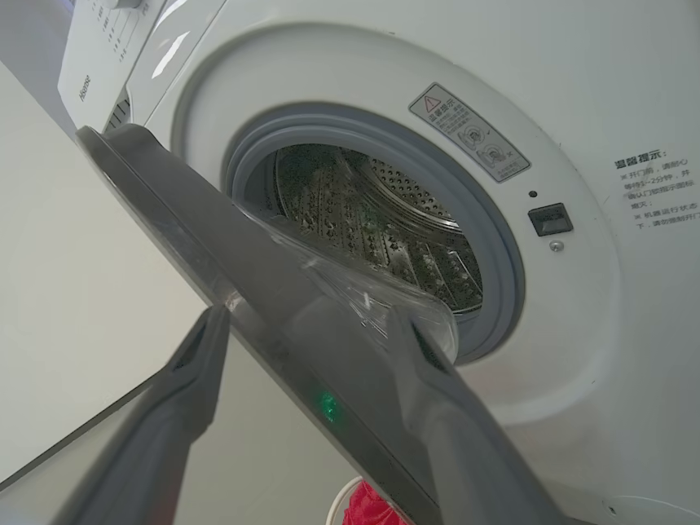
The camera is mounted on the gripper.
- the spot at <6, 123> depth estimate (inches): 45.5
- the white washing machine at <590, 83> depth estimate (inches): 7.7
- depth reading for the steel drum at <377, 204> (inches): 27.7
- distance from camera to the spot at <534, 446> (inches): 17.9
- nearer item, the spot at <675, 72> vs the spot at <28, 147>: spot at <675, 72>
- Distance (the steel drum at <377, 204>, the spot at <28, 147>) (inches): 50.8
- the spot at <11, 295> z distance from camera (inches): 50.3
